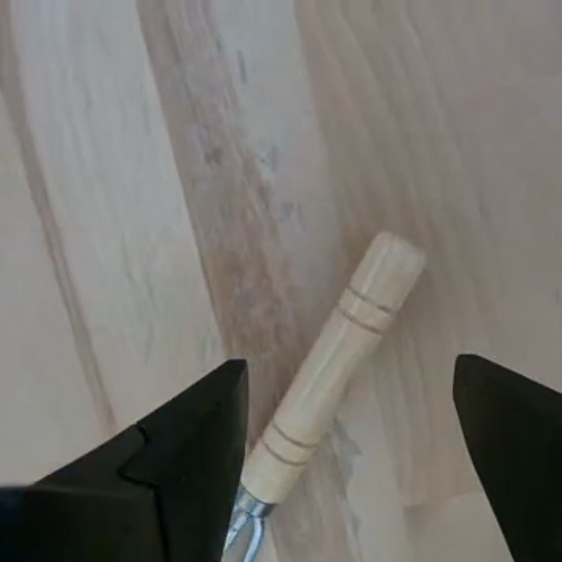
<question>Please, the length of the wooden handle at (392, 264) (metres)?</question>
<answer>0.089</answer>
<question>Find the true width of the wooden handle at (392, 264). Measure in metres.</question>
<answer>0.014</answer>
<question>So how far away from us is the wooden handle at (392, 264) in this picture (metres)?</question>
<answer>0.141</answer>
